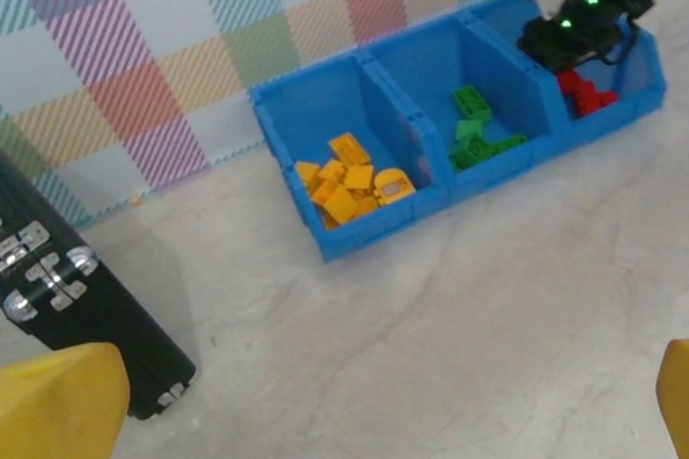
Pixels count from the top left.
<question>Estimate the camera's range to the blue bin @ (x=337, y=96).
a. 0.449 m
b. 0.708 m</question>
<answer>b</answer>
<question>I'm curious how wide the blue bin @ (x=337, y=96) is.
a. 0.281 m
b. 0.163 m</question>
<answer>b</answer>
